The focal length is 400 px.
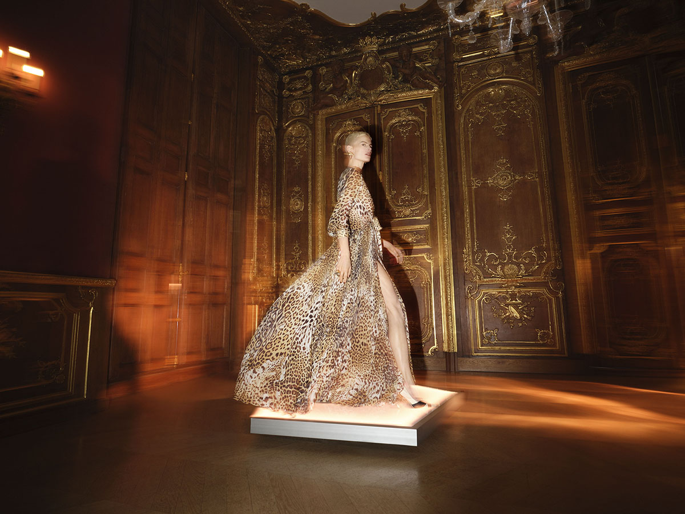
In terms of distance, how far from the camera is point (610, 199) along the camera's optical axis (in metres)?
4.41

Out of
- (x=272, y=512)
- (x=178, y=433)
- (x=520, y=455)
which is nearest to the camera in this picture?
(x=272, y=512)

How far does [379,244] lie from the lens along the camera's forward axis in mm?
2500

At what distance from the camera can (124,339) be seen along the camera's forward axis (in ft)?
11.1

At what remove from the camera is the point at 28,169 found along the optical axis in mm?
2326

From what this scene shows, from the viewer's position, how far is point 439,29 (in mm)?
5219

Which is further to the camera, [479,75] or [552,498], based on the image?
[479,75]

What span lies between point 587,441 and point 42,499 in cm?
225

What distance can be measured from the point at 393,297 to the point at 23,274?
2.06m

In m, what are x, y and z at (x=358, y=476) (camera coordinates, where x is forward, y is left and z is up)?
(1.51, -0.06, -0.82)

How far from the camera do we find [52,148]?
2473 mm

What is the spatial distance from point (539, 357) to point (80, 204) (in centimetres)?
458

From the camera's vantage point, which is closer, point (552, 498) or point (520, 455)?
point (552, 498)

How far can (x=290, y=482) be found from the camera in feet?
4.76

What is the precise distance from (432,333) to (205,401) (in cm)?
289

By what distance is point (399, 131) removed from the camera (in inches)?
211

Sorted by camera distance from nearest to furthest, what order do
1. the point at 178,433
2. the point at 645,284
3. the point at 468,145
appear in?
the point at 178,433, the point at 645,284, the point at 468,145

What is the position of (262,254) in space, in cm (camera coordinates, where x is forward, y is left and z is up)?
(542, 107, 3)

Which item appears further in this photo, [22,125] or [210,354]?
[210,354]

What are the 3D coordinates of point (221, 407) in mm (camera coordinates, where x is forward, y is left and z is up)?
(2756, 832, -1031)

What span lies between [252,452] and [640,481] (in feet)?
4.98

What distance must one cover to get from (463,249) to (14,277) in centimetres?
427

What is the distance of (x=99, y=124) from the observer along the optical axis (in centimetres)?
287
